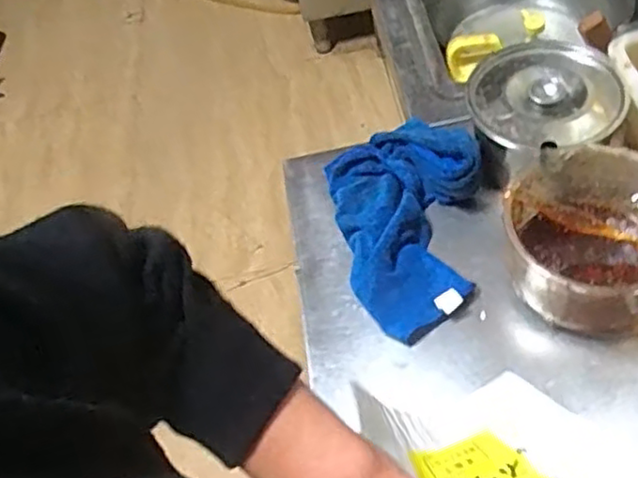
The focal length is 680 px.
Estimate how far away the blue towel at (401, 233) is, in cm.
74.2
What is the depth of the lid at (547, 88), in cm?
75.4
